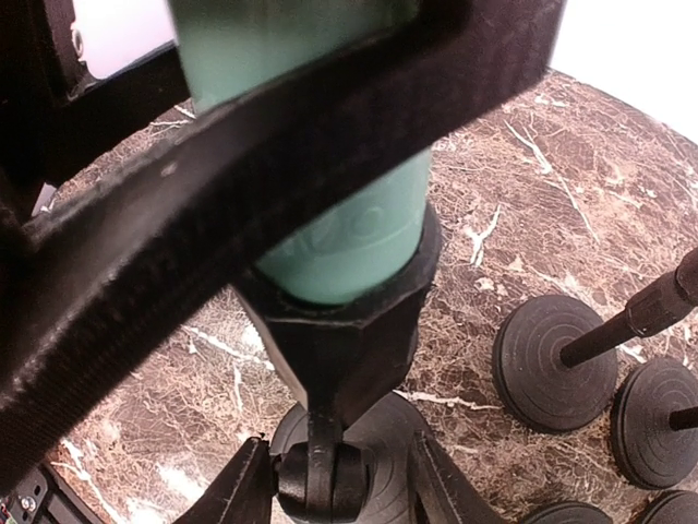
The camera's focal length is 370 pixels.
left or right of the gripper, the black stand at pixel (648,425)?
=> Right.
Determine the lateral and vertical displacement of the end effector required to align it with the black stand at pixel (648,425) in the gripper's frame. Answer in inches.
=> 9.5in right, then 4.5in down.
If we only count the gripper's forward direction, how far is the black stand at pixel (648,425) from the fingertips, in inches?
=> 2.7in.
